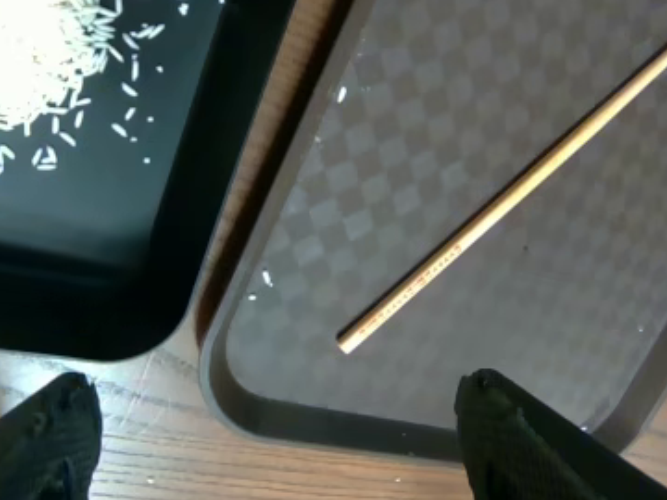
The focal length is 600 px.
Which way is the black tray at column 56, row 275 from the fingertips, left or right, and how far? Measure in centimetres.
8.3 cm to the left
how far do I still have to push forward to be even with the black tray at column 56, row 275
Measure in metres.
approx. 0.122 m
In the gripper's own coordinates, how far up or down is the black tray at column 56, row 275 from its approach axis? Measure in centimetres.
5.9 cm down
